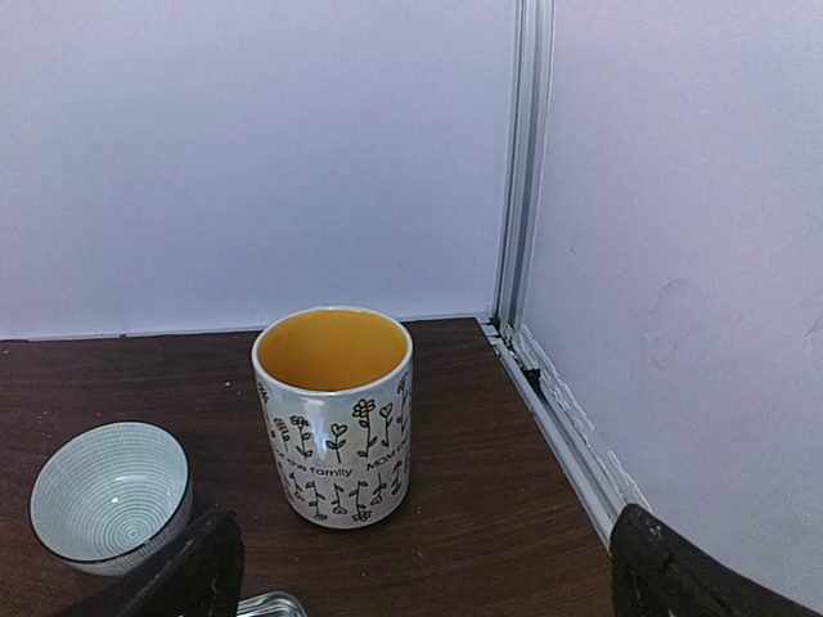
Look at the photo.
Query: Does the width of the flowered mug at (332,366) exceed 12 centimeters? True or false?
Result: false
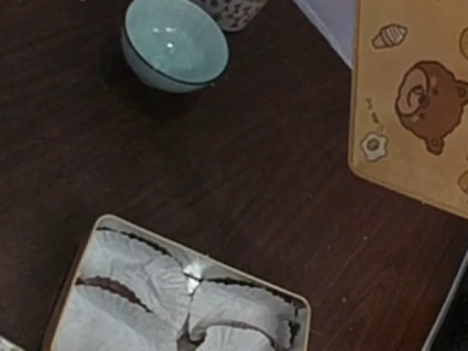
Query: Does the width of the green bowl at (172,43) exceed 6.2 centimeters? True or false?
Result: true
